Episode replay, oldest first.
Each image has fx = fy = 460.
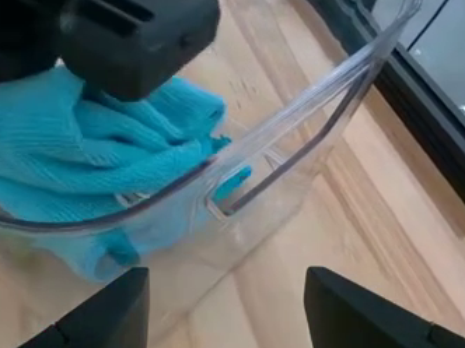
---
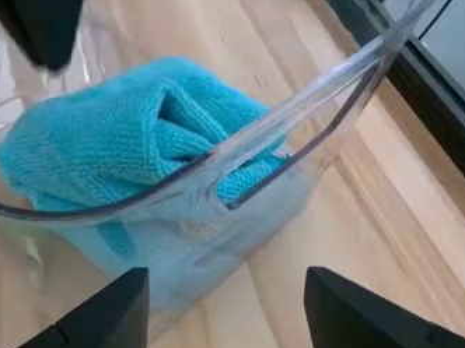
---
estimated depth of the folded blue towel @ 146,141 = 14.8 cm
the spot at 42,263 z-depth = 19.2 cm
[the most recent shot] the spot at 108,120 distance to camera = 15.3 cm
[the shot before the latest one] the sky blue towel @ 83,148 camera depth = 14.9 cm
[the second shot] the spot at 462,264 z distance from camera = 21.8 cm
